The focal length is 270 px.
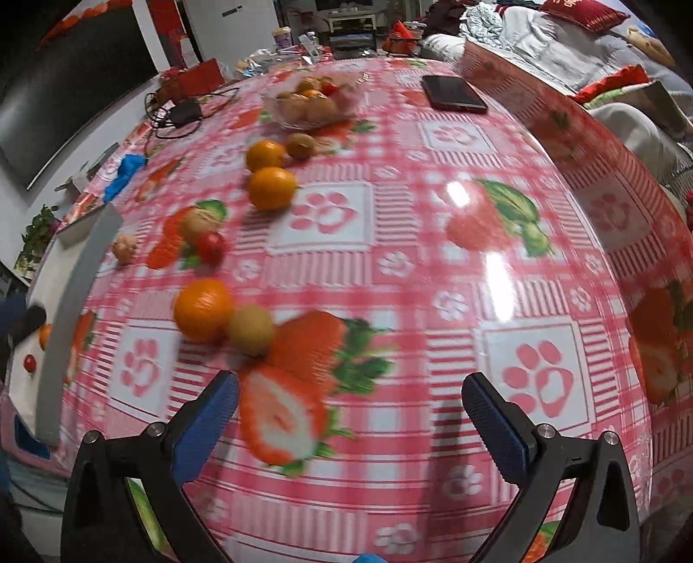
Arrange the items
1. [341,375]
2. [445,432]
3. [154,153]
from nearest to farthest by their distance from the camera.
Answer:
[445,432], [341,375], [154,153]

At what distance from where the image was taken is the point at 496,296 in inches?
5.43

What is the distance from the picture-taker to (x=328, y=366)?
13.1cm

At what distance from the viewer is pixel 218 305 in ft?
0.418

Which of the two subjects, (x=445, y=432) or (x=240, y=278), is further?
(x=240, y=278)

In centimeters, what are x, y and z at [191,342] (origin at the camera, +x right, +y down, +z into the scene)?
(-9.9, 3.0, 14.6)

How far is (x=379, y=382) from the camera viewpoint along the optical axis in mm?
124

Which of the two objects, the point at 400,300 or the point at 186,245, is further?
the point at 186,245

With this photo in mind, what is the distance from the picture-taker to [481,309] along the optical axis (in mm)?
135

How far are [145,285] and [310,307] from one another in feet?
0.503

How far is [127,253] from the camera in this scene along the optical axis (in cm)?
18.5

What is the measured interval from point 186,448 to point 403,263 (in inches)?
5.59

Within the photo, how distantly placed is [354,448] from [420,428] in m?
0.032

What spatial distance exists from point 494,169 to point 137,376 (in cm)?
32.9

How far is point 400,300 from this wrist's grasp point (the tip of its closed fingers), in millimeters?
46

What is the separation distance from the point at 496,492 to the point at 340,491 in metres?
0.075

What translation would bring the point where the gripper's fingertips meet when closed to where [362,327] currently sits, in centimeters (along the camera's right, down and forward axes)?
(0.6, -2.0, 1.0)

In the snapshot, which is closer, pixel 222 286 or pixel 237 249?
pixel 222 286

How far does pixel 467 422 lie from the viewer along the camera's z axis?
0.109 meters

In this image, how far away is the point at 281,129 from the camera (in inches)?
10.63

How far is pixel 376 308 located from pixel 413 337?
0.085 feet

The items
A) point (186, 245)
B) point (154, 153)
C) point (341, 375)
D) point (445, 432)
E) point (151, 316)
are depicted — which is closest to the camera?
point (445, 432)

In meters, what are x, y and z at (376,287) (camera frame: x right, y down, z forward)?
(0.015, -0.005, 0.150)

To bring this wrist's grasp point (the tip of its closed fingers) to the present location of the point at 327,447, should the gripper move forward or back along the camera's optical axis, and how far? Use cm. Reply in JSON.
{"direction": "back", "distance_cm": 1.8}

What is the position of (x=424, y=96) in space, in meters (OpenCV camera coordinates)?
(0.106, -0.282, 0.290)

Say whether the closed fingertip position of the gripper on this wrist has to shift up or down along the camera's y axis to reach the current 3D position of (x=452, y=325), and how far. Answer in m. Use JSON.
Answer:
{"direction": "up", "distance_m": 0.021}

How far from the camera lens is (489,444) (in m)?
0.078
